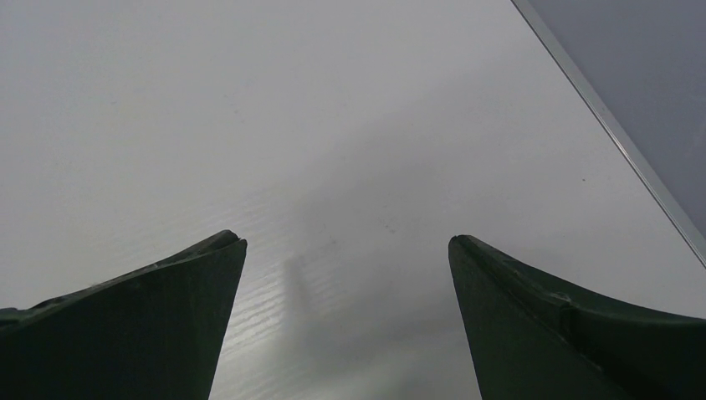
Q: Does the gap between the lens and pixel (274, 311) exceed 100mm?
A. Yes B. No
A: A.
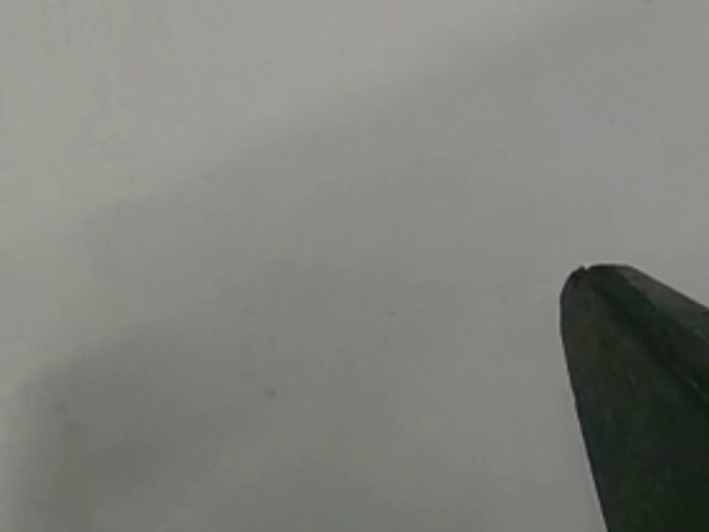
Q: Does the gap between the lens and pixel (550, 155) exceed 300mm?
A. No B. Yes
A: A.
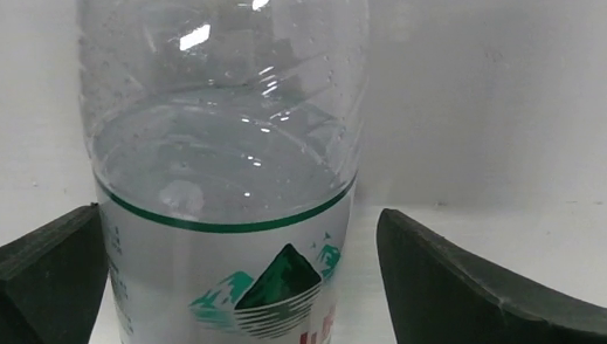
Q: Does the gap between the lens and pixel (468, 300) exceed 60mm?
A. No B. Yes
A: B.
